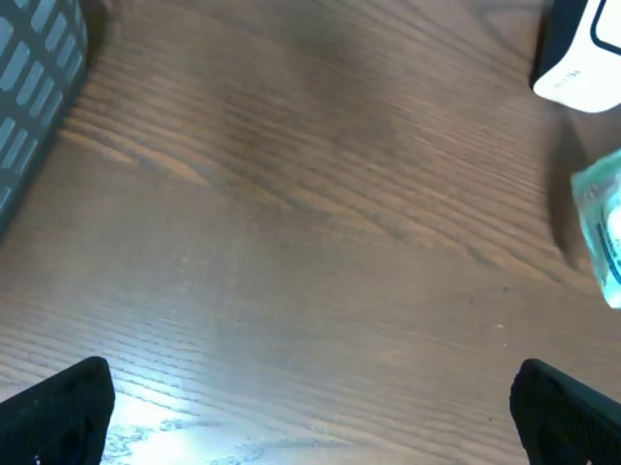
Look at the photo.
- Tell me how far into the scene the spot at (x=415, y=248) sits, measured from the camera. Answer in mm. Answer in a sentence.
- The camera is 388 mm from the spot at (x=415, y=248).
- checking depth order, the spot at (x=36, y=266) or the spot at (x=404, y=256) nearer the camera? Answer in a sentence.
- The spot at (x=36, y=266) is nearer the lens.
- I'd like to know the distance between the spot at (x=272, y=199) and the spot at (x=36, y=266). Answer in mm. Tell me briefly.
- ~189 mm
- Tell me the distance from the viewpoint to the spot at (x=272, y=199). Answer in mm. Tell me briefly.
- Roughly 362 mm.
